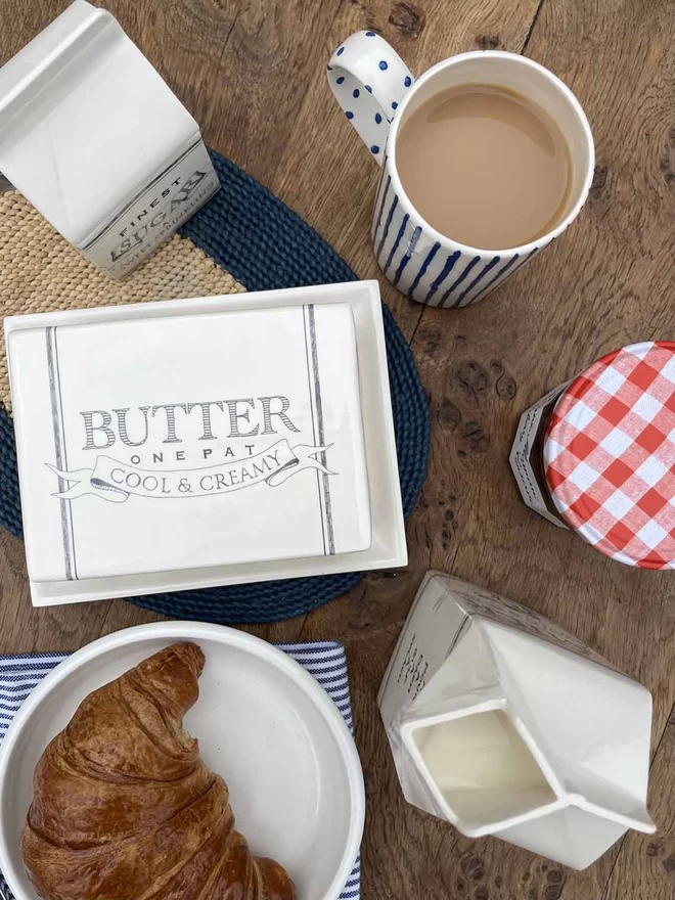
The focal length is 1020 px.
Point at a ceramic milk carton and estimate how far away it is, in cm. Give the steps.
Pixel: (515, 725)
Edge pixels: (405, 625), (650, 831)
Size in pixels = √((650 - 405)² + (831 - 625)²) = 320 px
Real size ≈ 12.2 cm
Depth = focal length · real size / size in pixels = 1020 · 12.2 / 320 = 38.9 cm
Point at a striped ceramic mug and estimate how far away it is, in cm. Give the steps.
Pixel: (394, 212)
Edge pixels: (373, 32), (482, 298)
Size in pixels = √((482 - 373)² + (298 - 32)²) = 287 px
Real size ≈ 11.6 cm
Depth = focal length · real size / size in pixels = 1020 · 11.6 / 287 = 41.2 cm
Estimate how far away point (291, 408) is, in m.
0.398
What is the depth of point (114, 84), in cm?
38.7
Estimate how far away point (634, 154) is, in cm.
50.4
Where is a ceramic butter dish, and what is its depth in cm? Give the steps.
Pixel: (187, 439)
Edge pixels: (18, 451), (362, 430)
Size in pixels = √((362 - 18)² + (451 - 430)²) = 345 px
Real size ≈ 13.3 cm
Depth = focal length · real size / size in pixels = 1020 · 13.3 / 345 = 39.3 cm
